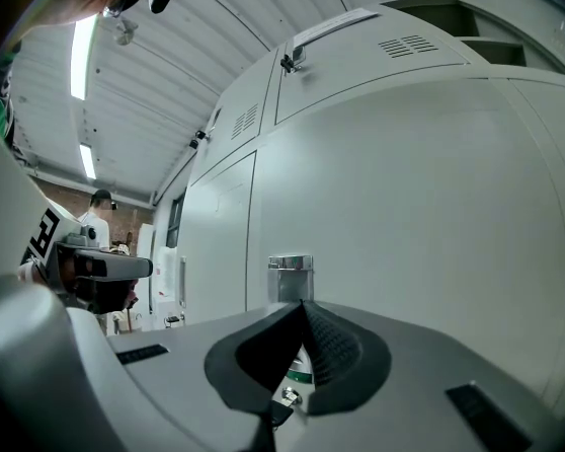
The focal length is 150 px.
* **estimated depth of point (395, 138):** 4 inches
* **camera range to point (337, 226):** 4 inches
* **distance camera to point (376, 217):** 4 inches
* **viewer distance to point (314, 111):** 6 inches
